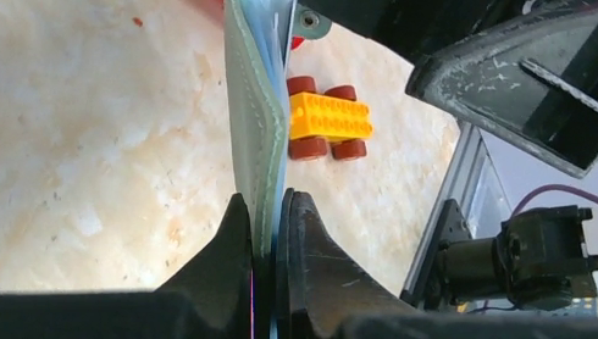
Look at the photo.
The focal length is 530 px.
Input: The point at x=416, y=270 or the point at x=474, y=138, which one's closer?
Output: It's the point at x=416, y=270.
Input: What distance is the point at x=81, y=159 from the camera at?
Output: Its depth is about 25.8 cm.
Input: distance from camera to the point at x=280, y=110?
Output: The point at x=280, y=110 sits about 11.6 cm away.
